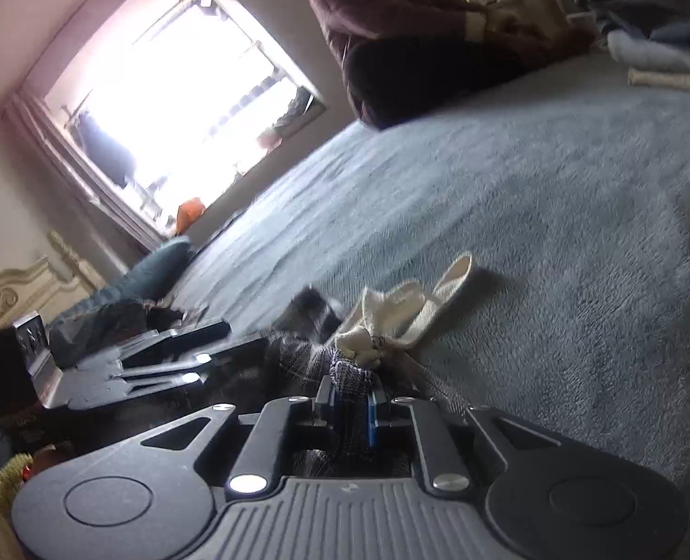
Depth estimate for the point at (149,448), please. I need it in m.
Approx. 0.06 m
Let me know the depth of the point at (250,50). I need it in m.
Approx. 2.33 m
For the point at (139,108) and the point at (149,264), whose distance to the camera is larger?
The point at (139,108)
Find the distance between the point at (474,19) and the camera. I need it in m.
Approx. 0.52 m
